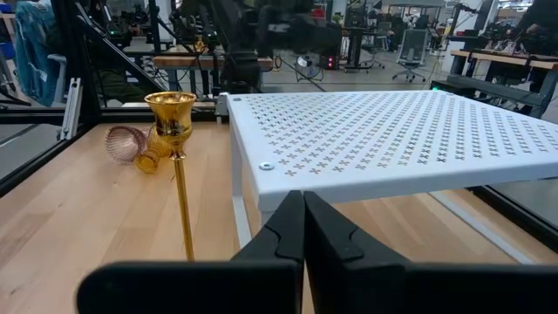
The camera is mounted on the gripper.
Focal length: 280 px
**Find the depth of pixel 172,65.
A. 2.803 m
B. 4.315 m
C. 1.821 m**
C

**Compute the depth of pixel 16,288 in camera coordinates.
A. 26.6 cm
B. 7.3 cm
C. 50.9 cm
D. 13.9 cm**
A

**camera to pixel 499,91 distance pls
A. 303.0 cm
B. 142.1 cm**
A

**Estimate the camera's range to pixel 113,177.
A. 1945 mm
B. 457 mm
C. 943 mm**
B

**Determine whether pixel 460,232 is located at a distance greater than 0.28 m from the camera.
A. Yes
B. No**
A

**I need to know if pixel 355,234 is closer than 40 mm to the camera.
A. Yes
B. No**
B

